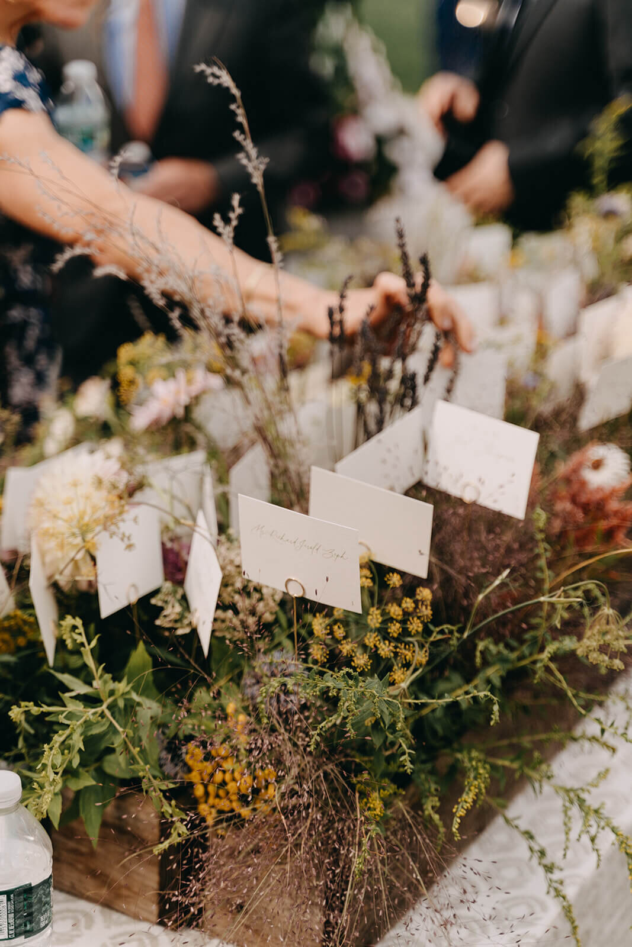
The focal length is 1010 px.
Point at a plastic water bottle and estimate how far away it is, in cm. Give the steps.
Position in the image: (83, 111)
Opposite edges: (72, 60), (95, 160)
Span in pixels = √((95 − 72)² + (160 − 60)²) = 103 px
Physical span ≈ 12.8 cm
Distance = focal length × physical span / span in pixels = 1010 × 12.8 / 103 = 125.5 cm
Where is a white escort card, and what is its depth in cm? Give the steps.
Position in the image: (203, 580)
Opposite edges: (201, 511), (205, 656)
Span in pixels = √((205 − 201)² + (656 − 511)²) = 145 px
Physical span ≈ 9.8 cm
Distance = focal length × physical span / span in pixels = 1010 × 9.8 / 145 = 68.3 cm
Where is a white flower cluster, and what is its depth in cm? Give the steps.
Position in the image: (77, 514)
Opposite edges: (56, 582), (113, 441)
Span in pixels = √((113 − 56)² + (582 − 441)²) = 152 px
Physical span ≈ 10.6 cm
Distance = focal length × physical span / span in pixels = 1010 × 10.6 / 152 = 70.4 cm
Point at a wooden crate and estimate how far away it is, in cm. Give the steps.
Position in the image: (115, 860)
Opposite edges: (66, 825), (165, 895)
Span in pixels = √((165 − 66)² + (895 − 825)²) = 121 px
Physical span ≈ 8.0 cm
Distance = focal length × physical span / span in pixels = 1010 × 8.0 / 121 = 66.8 cm
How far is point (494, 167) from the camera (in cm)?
154.3
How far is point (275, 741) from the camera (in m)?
0.61
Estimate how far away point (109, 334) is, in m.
1.36
